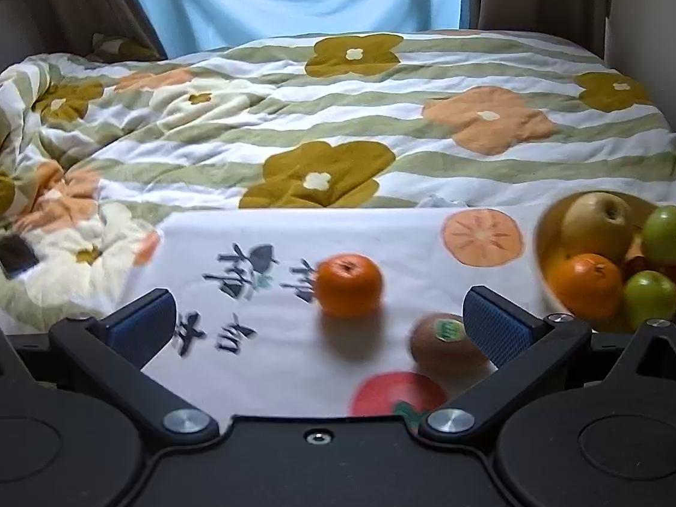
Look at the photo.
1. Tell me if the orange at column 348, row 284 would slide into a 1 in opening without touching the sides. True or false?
false
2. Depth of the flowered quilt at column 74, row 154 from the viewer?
99.0 cm
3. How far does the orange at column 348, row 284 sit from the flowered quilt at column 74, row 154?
91.3 cm
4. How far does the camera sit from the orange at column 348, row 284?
34.7 cm
